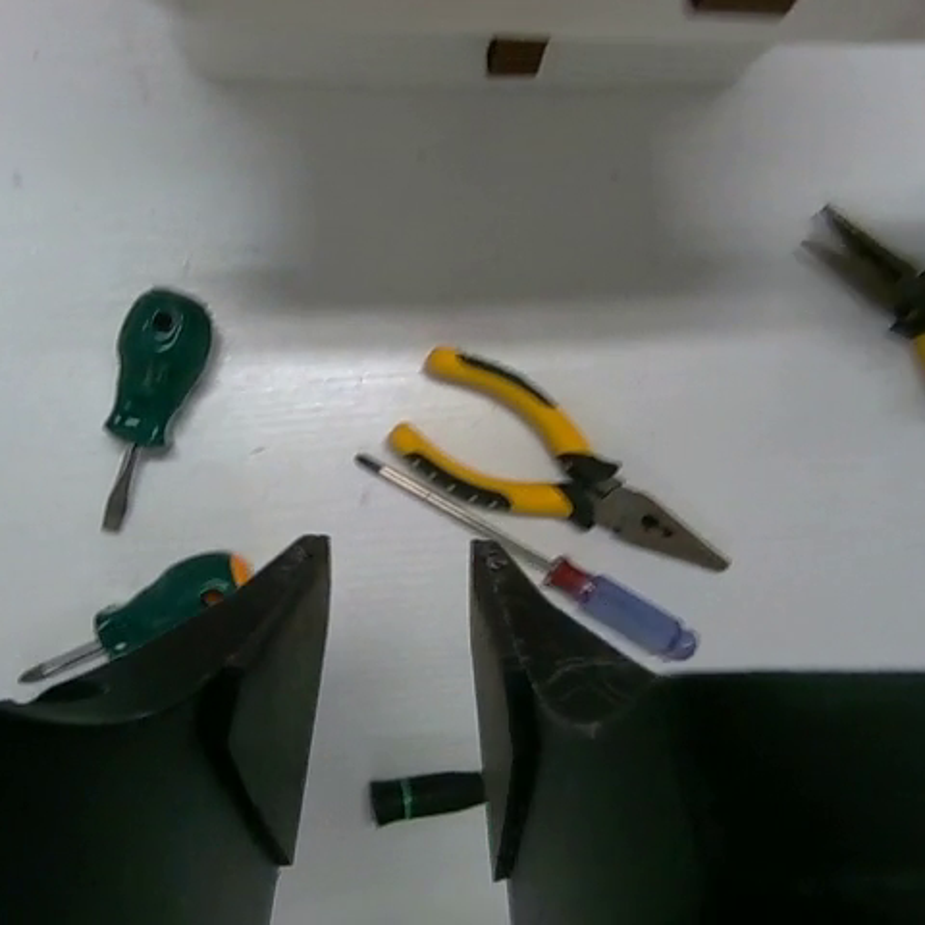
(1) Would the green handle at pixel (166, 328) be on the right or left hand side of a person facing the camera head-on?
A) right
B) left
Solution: A) right
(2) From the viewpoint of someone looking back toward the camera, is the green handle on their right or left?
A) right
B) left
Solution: A) right
